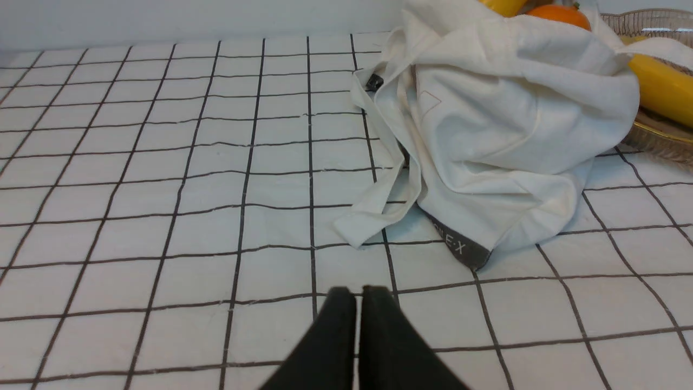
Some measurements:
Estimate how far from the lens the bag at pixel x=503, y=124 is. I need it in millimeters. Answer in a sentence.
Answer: The bag at pixel x=503, y=124 sits 315 mm from the camera.
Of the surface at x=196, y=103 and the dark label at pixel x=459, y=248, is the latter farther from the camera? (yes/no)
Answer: no
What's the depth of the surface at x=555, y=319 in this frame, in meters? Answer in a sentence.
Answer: The depth of the surface at x=555, y=319 is 0.275 m.
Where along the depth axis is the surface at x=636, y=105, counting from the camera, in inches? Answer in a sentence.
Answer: The surface at x=636, y=105 appears at a camera distance of 12.6 in.
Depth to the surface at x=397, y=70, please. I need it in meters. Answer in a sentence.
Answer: The distance from the camera to the surface at x=397, y=70 is 0.356 m.
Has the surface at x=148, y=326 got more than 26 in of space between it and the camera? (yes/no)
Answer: no
